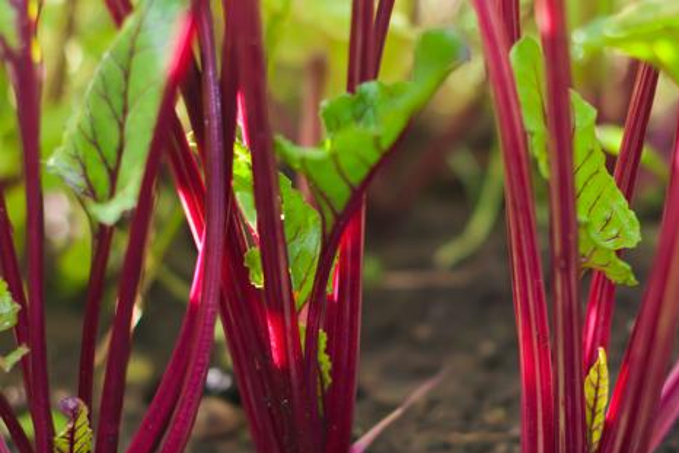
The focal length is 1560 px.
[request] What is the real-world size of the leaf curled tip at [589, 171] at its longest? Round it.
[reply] 9 centimeters
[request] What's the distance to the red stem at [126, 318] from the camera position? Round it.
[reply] 51 centimeters
